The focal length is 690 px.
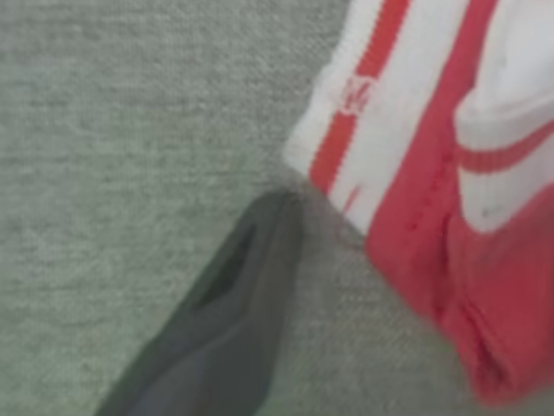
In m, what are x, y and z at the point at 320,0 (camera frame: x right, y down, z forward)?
(0.006, -0.031, 0.102)

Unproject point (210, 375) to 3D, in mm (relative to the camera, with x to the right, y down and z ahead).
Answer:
(-7, 18, 80)

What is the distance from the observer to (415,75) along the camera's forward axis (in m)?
0.099

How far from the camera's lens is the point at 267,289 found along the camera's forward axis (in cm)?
9.1

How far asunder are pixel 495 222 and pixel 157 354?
4.7 cm

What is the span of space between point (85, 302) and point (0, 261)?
0.013 metres

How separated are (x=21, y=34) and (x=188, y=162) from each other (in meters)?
0.031

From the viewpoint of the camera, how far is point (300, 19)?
0.338ft

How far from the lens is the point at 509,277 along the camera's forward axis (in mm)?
97

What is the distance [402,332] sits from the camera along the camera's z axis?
101mm

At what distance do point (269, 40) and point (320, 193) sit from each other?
0.024 metres

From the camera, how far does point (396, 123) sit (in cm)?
9.9

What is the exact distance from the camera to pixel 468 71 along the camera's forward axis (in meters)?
0.098

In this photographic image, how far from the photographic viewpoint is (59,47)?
110 millimetres

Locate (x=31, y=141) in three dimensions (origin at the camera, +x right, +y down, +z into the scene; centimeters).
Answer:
(-3.4, -1.0, 11.0)

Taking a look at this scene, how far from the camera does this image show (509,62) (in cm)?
9.4

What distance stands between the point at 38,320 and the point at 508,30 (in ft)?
0.258
